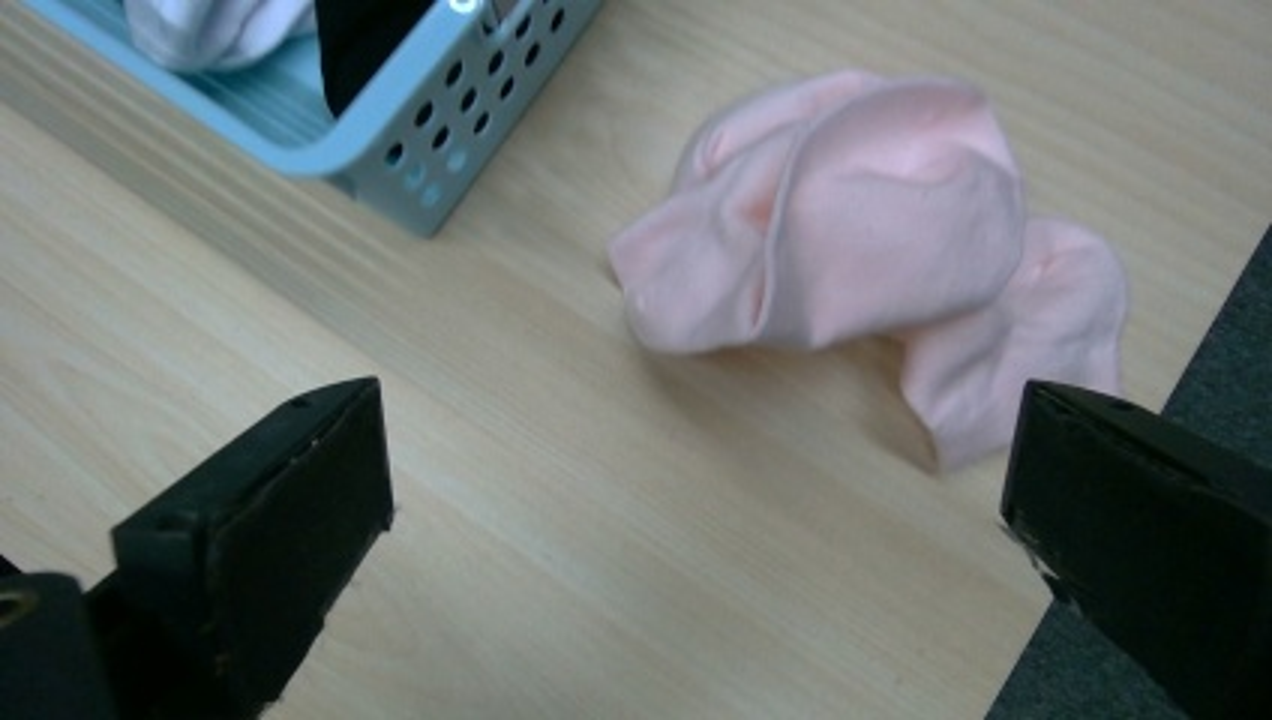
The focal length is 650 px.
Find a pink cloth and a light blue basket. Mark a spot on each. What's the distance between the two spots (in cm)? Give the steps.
Pink cloth: pixel (841, 229), depth ≈ 17.6 cm
Light blue basket: pixel (403, 151), depth ≈ 19.0 cm
Difference in the image plane ≈ 12.6 cm
Depth difference = 19.0 − 17.6 = 1.4 cm
Distance = √(difference in the image plane² + depth difference²) = √(12.6² + 1.4²) = 12.7 cm
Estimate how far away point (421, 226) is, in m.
0.225
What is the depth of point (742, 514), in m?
0.219
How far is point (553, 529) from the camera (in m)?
0.223
